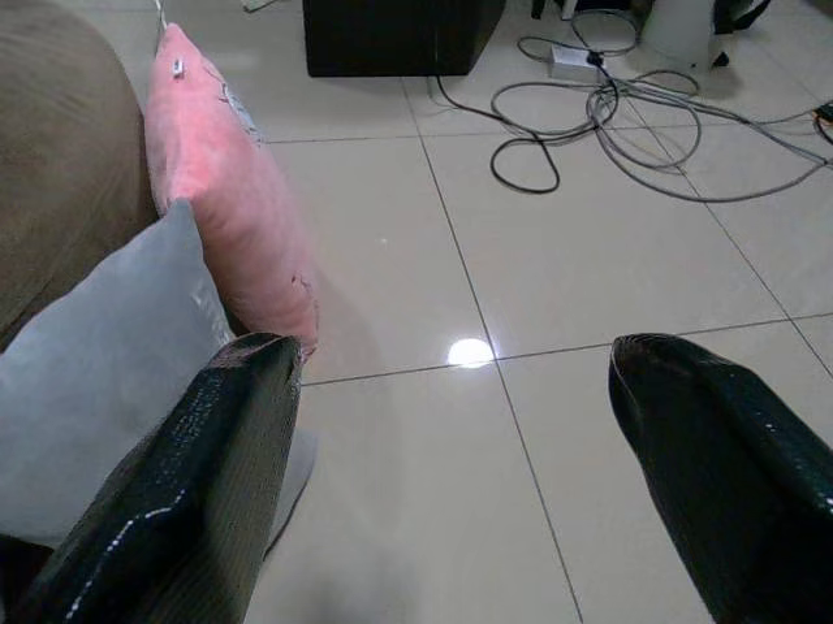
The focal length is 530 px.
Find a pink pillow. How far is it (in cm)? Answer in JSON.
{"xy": [227, 195], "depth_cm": 48.9}
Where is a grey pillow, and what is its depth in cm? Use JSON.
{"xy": [104, 378], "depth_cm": 34.8}
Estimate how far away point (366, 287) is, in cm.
84.2
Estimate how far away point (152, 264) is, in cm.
39.2
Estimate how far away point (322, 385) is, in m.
0.739
